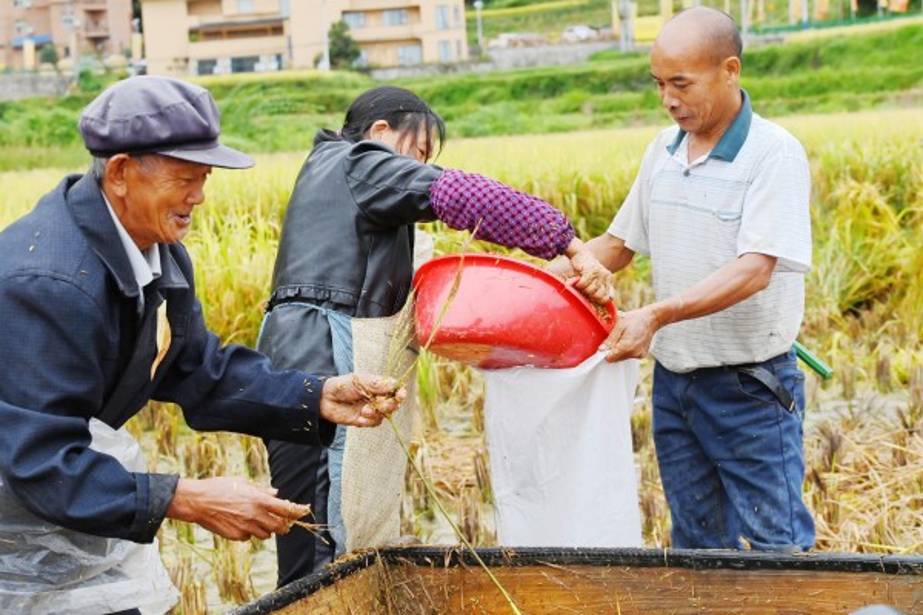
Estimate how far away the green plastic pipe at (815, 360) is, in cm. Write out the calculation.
Opposite edges: (793, 344), (832, 377)
True size ≈ 12.6 cm
Size in the image = sqrt((832 - 793)^2 + (377 - 344)^2) = 51 px
Focal length ≈ 1420 px
Distance from the camera = focal length * true size / size in the image = 1420 * 12.6 / 51 = 350.8 cm
